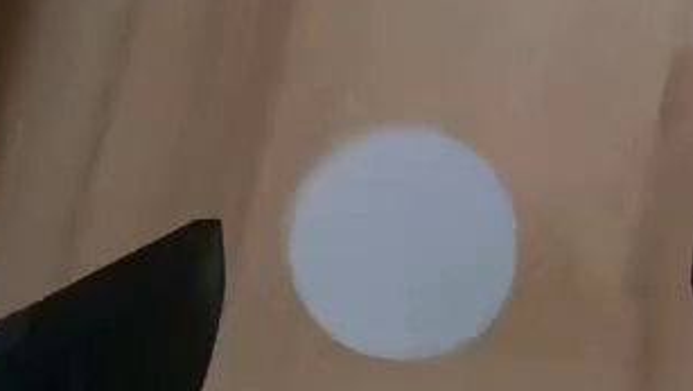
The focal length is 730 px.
Let me know the depth of the point at x=558, y=292. Answer in mm. Roughly is fine. Say it as you would aloud. -> One hundred ninety-nine millimetres
At what distance from the camera does the point at x=601, y=272 appear? Answer in mm. Roughly is fine. Say it as you would aloud. -> One hundred ninety-eight millimetres
Is it more than 400 millimetres from the camera to the point at x=676, y=152? Answer yes or no. -> No
Which lies at a shorter distance from the camera: the point at x=689, y=240 or the point at x=326, y=306? -> The point at x=326, y=306
Need depth of the point at x=588, y=166 from the camera. Answer in mm. Roughly is fine. Say it as you would aloud. -> Two hundred millimetres
